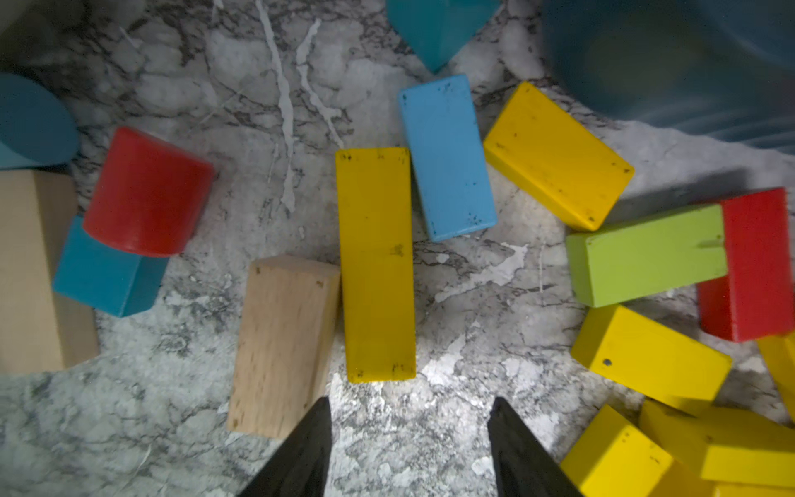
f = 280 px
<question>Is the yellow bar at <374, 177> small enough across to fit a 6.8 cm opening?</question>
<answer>yep</answer>
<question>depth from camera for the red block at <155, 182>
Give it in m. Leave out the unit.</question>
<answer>0.094</answer>
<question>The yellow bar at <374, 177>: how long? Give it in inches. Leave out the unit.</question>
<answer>3.4</answer>
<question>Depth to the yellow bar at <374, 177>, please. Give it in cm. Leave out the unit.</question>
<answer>10.7</answer>
